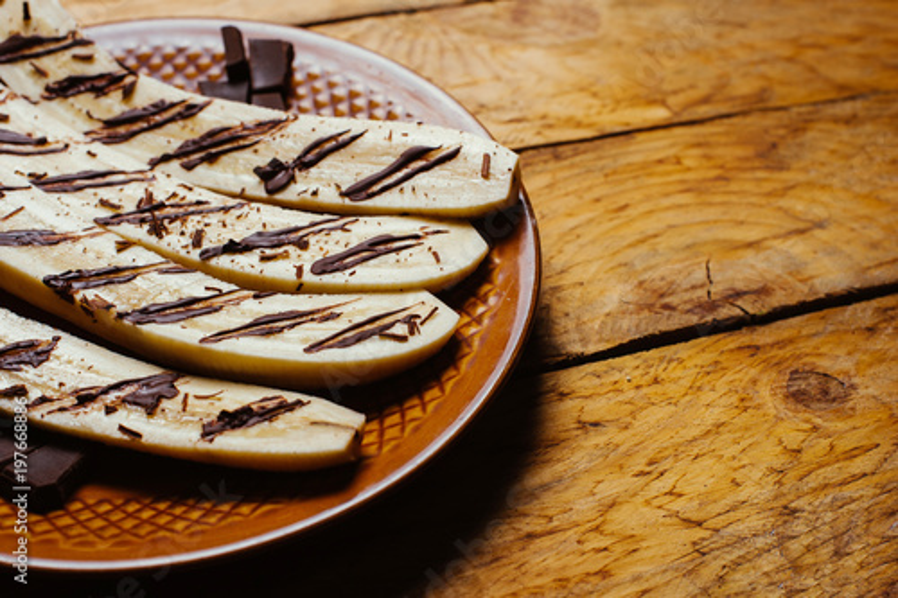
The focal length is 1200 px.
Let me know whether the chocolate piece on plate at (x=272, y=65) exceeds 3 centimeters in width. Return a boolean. False
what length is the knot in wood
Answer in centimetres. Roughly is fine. Approximately 2 centimeters.
